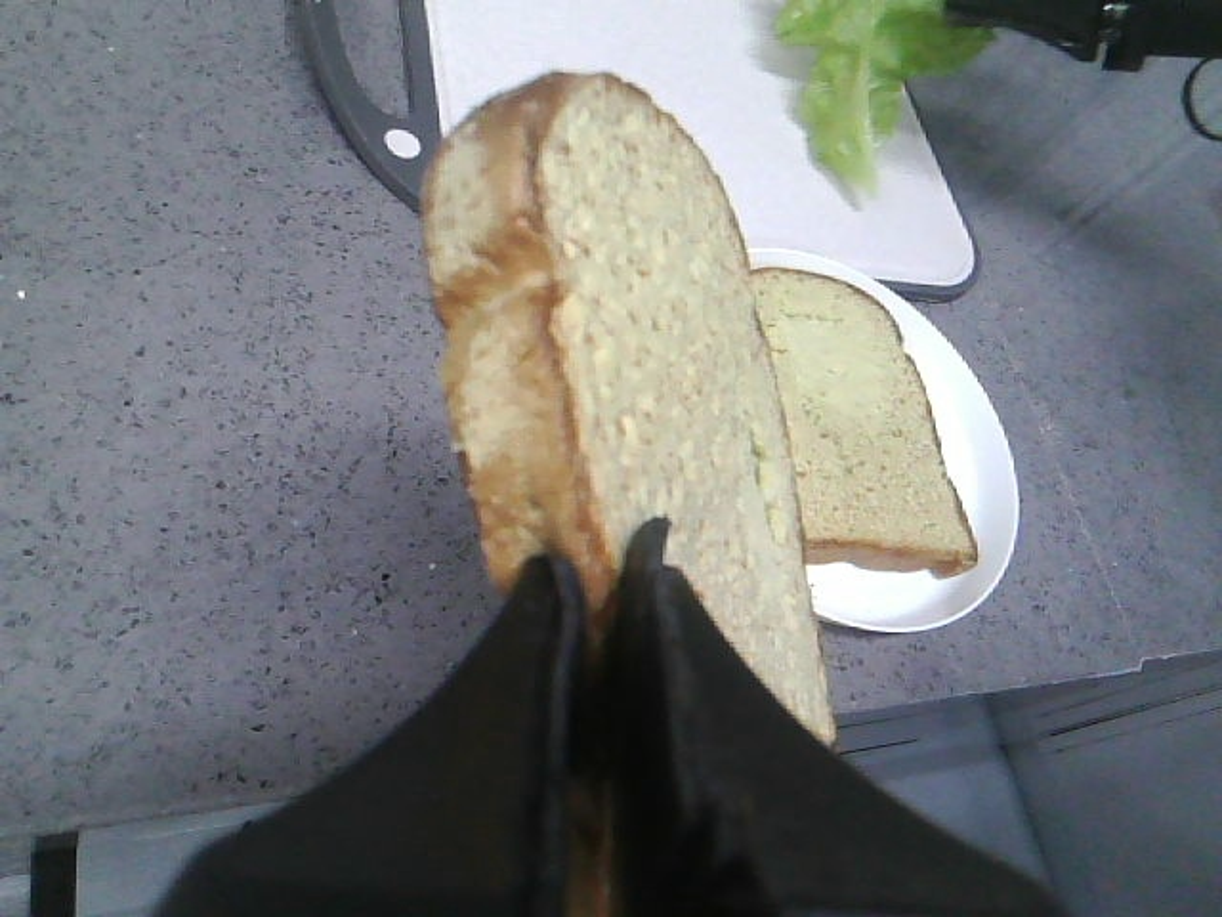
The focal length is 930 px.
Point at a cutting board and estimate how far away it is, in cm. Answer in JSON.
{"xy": [711, 62], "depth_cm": 52.0}
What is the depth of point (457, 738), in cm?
7.7
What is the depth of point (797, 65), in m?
0.551
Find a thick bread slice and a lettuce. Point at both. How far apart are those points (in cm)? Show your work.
Thick bread slice: at (875, 491), depth ~ 38.5 cm
Lettuce: at (871, 42), depth ~ 49.4 cm
Gap across the image ~ 22.8 cm
Depth gap = 49.4 - 38.5 = 10.9 cm
Total distance = sqrt(gap across the image**2 + depth gap**2) = sqrt(22.8**2 + 10.9**2) = 25.3 cm
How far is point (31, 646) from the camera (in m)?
0.264
